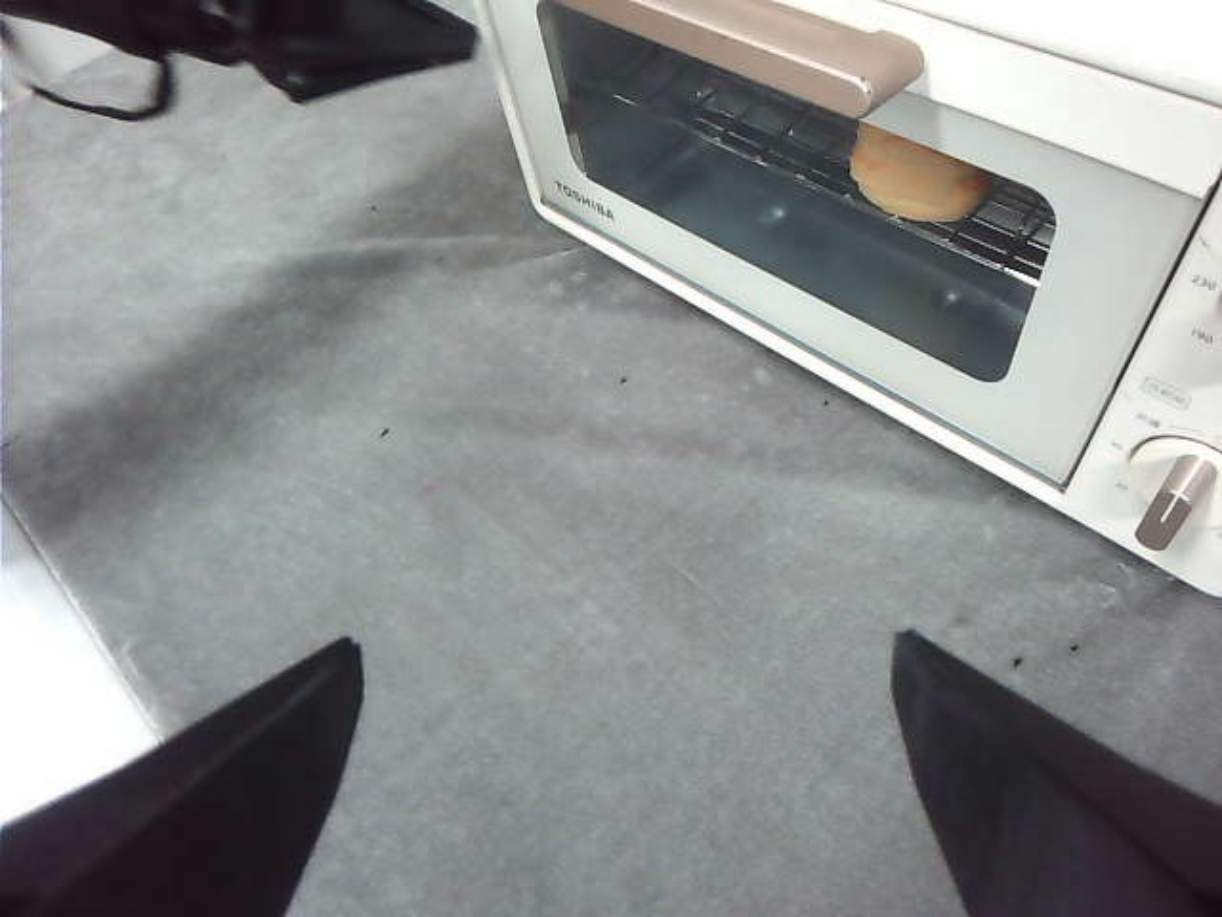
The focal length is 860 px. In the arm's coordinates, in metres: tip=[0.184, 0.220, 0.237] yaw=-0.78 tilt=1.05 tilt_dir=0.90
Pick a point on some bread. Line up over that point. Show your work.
Bread: pixel (909, 180)
Spot straight below the gripper: below the picture
Error right in the picture ≈ 0.089 m
Error up in the picture ≈ 0.227 m
Picture right, in the arm's axes = (cos(yaw), sin(yaw)) = (cos(-0.78), sin(-0.78)) = (0.711, -0.703)
Picture up, in the arm's axes = (-sin(yaw), cos(yaw)) = (0.703, 0.711)
Move = error right * picture right + error up * picture up = 0.089 * (0.711, -0.703) + 0.227 * (0.703, 0.711) = (0.223, 0.099) m
New position = tip + move = (0.184, 0.220) + (0.223, 0.099) = (0.407, 0.319) m
Length of the move = sqrt(0.223^2 + 0.099^2) = 0.244 m
Lined up already (within 0.02 m)? 0.244 >= 0.02, so no
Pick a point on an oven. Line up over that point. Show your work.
Oven: pixel (655, 167)
Spot straight below the gripper: below the picture
Error right in the picture ≈ -0.015 m
Error up in the picture ≈ 0.369 m
Picture right, in the arm's axes = (cos(yaw), sin(yaw)) = (cos(-0.78), sin(-0.78)) = (0.711, -0.703)
Picture up, in the arm's axes = (-sin(yaw), cos(yaw)) = (0.703, 0.711)
Move = error right * picture right + error up * picture up = -0.015 * (0.711, -0.703) + 0.369 * (0.703, 0.711) = (0.249, 0.273) m
New position = tip + move = (0.184, 0.220) + (0.249, 0.273) = (0.433, 0.493) m
Length of the move = sqrt(0.249^2 + 0.273^2) = 0.369 m
Lined up already (within 0.02 m)? 0.369 >= 0.02, so no
